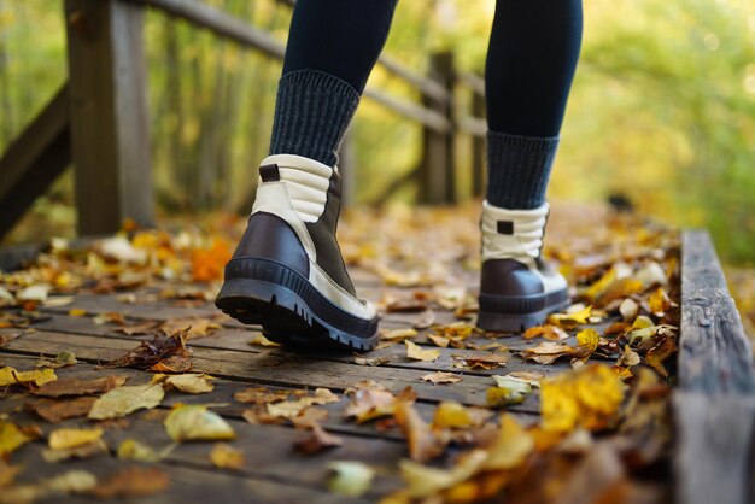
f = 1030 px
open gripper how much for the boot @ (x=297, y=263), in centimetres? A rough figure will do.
Around 11 cm.
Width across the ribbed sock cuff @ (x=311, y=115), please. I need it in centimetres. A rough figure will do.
Around 8 cm.
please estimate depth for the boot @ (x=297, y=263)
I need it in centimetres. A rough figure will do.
Around 97 cm.
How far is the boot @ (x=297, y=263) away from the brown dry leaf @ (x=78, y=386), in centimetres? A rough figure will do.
Around 23 cm.
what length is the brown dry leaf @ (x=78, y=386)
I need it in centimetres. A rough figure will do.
Around 9 cm.
